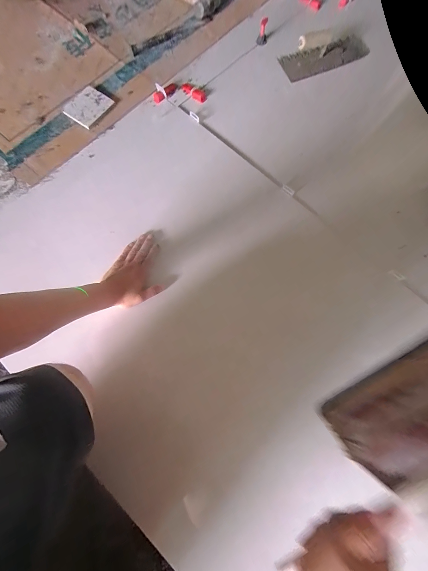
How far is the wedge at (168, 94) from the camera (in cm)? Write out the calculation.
Endpoints: (153, 99), (177, 84)
Actual size ≈ 8.3 cm
Size in pixels = √((177 - 153)² + (99 - 84)²) = 28 px
Focal length ≈ 240 px
Distance from the camera = focal length · actual size / size in pixels = 240 · 8.3 / 28 = 71.1 cm
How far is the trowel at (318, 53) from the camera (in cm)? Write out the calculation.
Endpoints: (280, 65), (359, 36)
Actual size ≈ 26.7 cm
Size in pixels = √((359 - 280)² + (65 - 36)²) = 84 px
Distance from the camera = focal length · actual size / size in pixels = 240 · 26.7 / 84 = 76.3 cm
